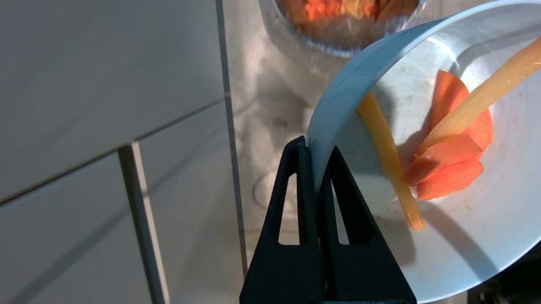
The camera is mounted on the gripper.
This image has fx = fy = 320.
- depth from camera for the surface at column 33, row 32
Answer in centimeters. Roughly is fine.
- The depth is 23 cm.
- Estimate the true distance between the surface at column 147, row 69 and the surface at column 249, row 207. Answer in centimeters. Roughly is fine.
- The distance is about 51 cm.
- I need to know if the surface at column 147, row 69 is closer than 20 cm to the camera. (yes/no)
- No.
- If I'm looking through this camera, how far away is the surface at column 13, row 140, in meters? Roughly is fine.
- That's 0.21 m.
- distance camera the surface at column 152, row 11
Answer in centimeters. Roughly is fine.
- Maybe 39 cm.
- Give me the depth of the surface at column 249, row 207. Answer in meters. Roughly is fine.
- 0.82 m, roughly.
